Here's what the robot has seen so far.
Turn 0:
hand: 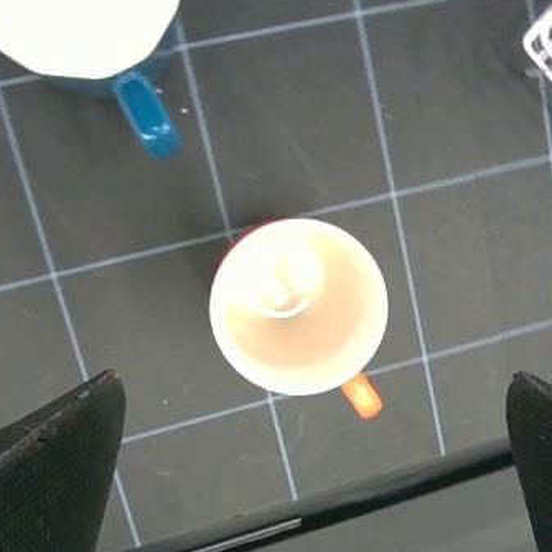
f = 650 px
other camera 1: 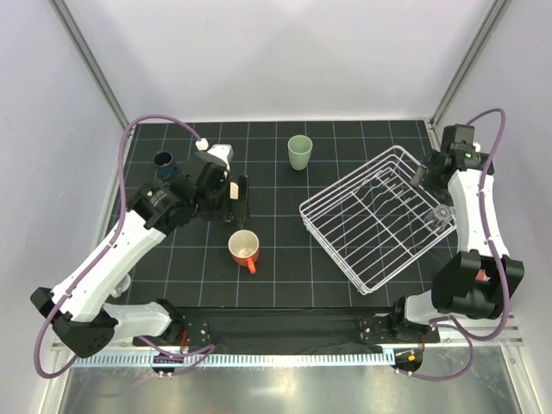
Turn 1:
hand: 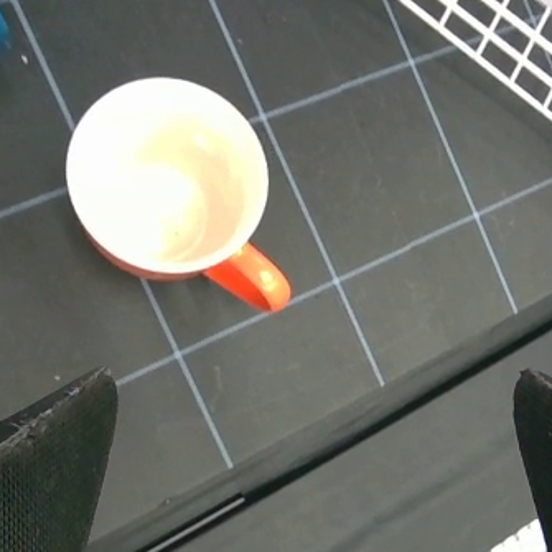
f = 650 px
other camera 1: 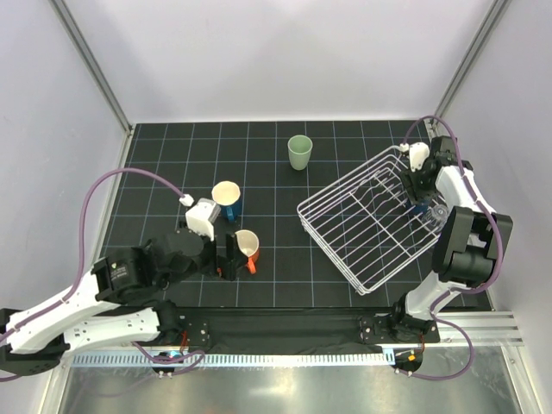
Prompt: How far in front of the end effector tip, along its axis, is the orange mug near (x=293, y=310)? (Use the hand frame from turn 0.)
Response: approximately 16.6 cm

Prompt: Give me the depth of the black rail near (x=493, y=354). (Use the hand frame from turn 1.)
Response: approximately 43.3 cm

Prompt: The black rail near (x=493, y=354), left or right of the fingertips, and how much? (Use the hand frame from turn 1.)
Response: right 11.5 cm

